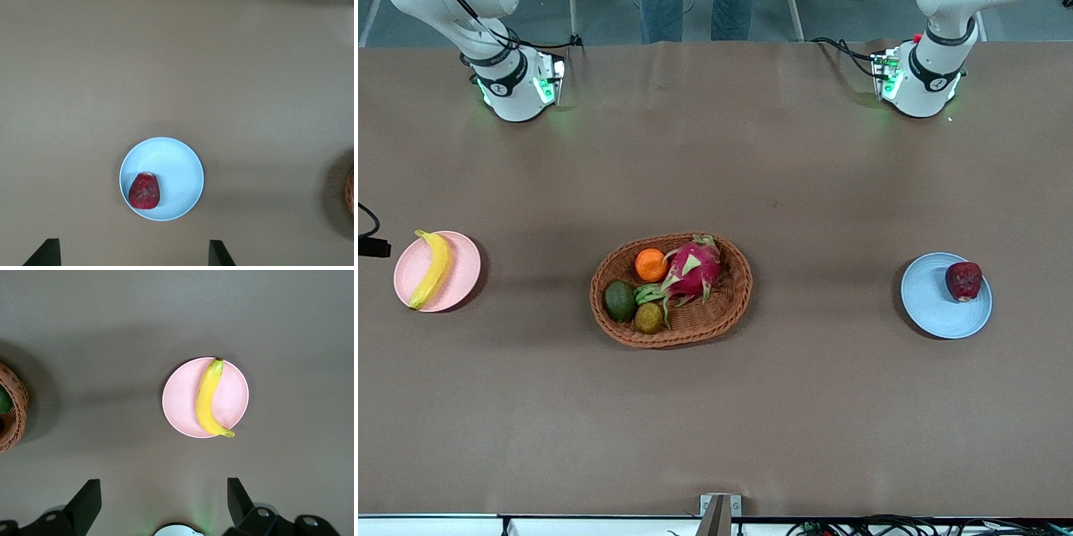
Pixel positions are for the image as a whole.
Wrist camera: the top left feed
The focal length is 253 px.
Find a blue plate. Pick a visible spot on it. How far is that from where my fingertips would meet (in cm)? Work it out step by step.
Where the fingertips would meet: pixel (134, 254), depth: about 16.4 cm
Blue plate: pixel (178, 169), depth: about 61.0 cm
Ahead = object depth - fingertip depth = 61.0 - 16.4 = 44.6 cm
Right of the fingertips: about 7.7 cm
Down from the fingertips: about -3.7 cm
Straight-line distance = sqrt(ahead^2 + right^2 + down^2) = sqrt(44.6^2 + 7.7^2 + (-3.7)^2) = 45.4 cm
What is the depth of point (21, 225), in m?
0.630
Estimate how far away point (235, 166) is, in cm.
62.0
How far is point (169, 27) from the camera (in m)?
0.591
